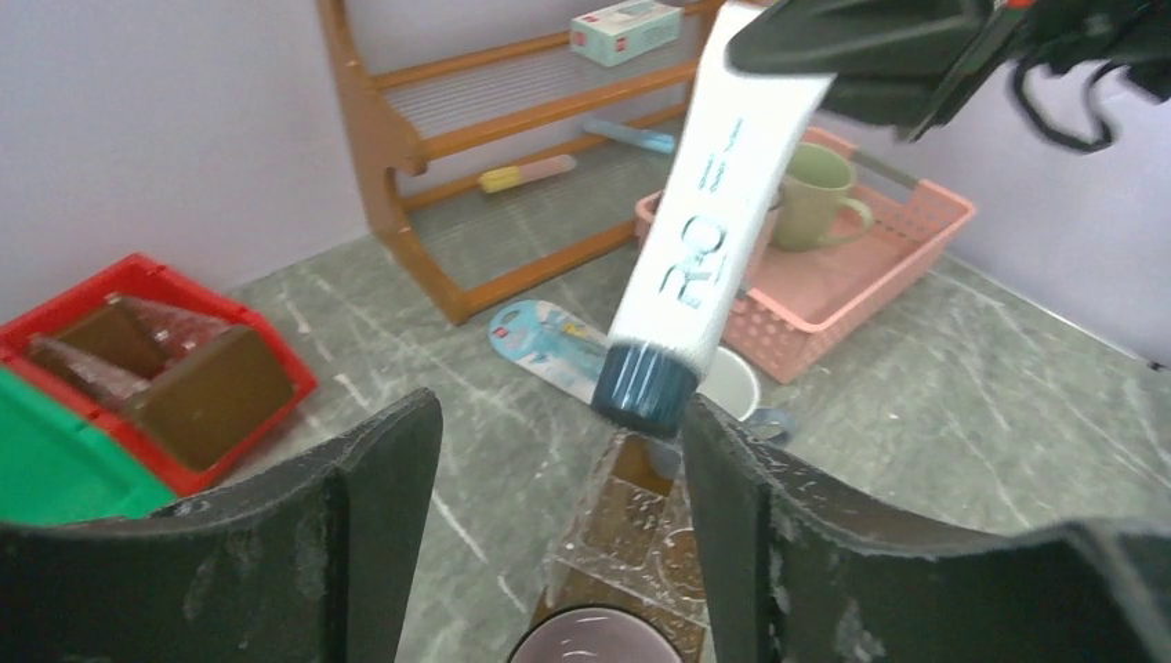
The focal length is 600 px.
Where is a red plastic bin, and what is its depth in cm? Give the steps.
Location: (136, 276)
Edges: (103, 430), (208, 289)
Size in pixels = sqrt((208 - 103)^2 + (430 - 289)^2) = 176 px
Real size ≈ 12.6 cm
Depth = focal length * real size / size in pixels = 600 * 12.6 / 176 = 43.0 cm
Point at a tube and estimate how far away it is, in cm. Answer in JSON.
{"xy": [750, 113], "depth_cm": 20.1}
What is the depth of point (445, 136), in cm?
47.5
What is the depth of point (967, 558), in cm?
4.2
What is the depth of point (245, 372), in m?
0.37
